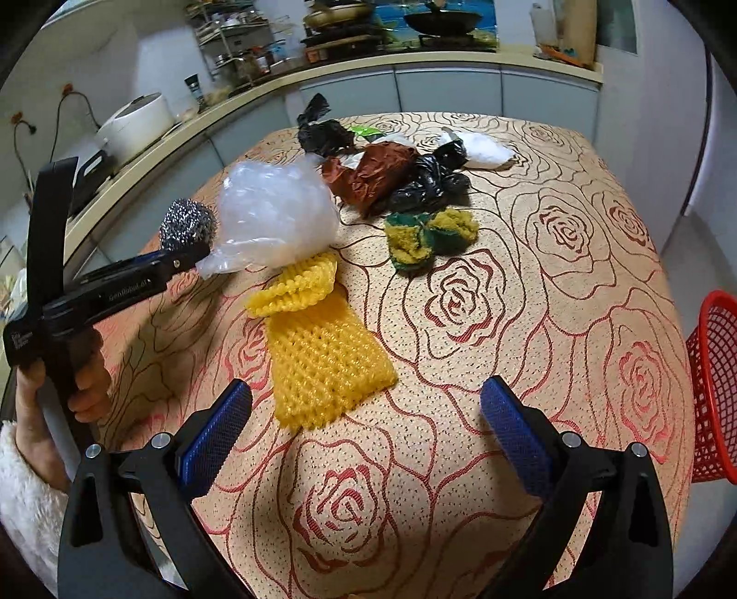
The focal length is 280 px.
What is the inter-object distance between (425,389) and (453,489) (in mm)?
56

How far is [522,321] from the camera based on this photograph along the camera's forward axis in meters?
0.155

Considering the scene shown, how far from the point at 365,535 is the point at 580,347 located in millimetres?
159

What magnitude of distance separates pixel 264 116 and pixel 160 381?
953 mm

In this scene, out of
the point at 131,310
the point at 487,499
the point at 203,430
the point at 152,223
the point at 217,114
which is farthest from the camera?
the point at 217,114

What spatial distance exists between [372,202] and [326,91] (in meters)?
0.923

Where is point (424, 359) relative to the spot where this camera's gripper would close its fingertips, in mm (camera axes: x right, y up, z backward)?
(31, 5, -26)

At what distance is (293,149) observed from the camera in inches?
16.69

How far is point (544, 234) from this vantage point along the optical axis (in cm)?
19.4

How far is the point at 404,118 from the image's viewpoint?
16.45 inches

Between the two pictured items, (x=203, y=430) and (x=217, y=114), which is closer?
(x=203, y=430)

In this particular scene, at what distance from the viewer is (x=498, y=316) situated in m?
0.162

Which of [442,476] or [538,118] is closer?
[442,476]

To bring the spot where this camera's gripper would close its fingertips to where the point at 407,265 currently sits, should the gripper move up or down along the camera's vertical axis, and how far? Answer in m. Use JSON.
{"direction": "up", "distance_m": 0.062}

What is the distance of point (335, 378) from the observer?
0.453 feet

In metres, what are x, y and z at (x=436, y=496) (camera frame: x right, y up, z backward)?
(0.033, -0.092, -0.109)

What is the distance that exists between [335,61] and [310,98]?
18.6 centimetres

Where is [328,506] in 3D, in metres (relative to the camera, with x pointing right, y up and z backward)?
(-0.019, -0.102, -0.115)

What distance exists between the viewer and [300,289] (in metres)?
0.152

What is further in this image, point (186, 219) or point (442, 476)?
point (186, 219)

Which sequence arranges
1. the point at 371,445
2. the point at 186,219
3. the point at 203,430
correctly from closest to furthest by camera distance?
the point at 203,430 → the point at 371,445 → the point at 186,219

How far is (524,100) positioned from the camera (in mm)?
662

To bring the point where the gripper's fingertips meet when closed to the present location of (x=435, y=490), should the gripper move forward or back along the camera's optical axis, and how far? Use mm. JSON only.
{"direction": "back", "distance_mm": 18}

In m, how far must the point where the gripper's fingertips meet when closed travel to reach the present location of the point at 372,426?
0.029

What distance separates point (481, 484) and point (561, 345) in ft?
0.304

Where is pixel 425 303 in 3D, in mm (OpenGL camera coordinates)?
(38, -1, -178)

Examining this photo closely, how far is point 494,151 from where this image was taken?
250 millimetres
